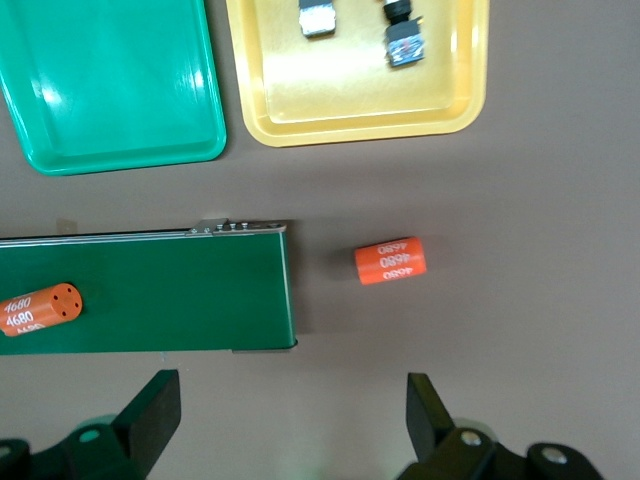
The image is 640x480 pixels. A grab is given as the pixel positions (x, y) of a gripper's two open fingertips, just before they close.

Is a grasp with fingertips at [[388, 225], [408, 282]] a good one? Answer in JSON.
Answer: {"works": true}

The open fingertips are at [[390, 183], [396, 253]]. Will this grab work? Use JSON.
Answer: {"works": false, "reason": "finger_hits_object"}

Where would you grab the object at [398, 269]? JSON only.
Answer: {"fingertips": [[373, 232], [401, 280]]}

